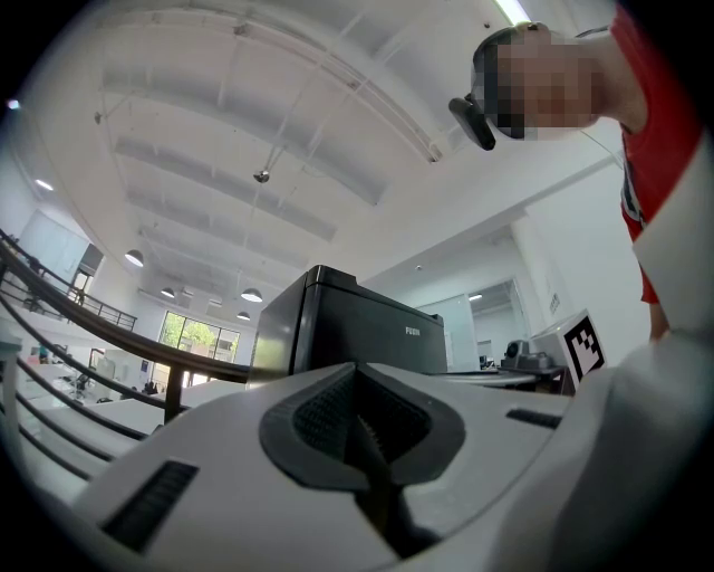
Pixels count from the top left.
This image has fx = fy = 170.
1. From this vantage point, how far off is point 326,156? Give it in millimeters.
Around 2181 millimeters.
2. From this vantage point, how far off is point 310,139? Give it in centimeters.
Around 192.5 centimeters.
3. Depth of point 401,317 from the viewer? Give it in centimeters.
Around 30.7 centimeters.
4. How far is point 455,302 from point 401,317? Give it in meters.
Around 3.551 meters.
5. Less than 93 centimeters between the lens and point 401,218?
Nope.
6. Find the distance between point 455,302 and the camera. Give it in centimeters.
Around 322.7 centimeters.
